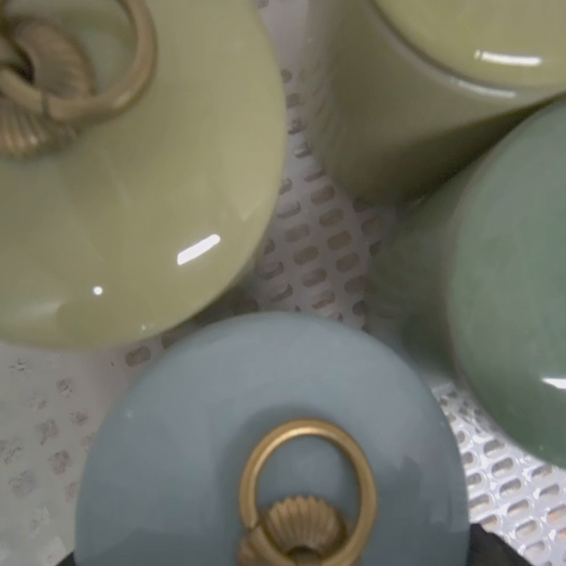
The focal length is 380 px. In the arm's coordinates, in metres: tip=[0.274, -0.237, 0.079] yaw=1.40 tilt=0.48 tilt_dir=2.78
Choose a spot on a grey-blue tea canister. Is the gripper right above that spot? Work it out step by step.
Grey-blue tea canister: at (274, 526)
Spot straight below the gripper: (298, 540)
Gap right in the picture ~ -0.007 m
Gap up in the picture ~ 0.017 m
Picture right, in the arm's axes = (cos(yaw), sin(yaw)) = (cos(1.40), sin(1.40)) = (0.170, 0.985)
Picture up, in the arm's axes = (-sin(yaw), cos(yaw)) = (-0.985, 0.170)
Move = gap right * picture right + gap up * picture up = -0.007 * (0.170, 0.985) + 0.017 * (-0.985, 0.170) = (-0.018, -0.004) m
New position = tip + move = (0.274, -0.237) + (-0.018, -0.004) = (0.256, -0.241) m
Distance to move = sqrt((-0.018)**2 + (-0.004)**2) = 0.018 m
Lined up (within 0.02 m)? 0.018 < 0.02, so yes
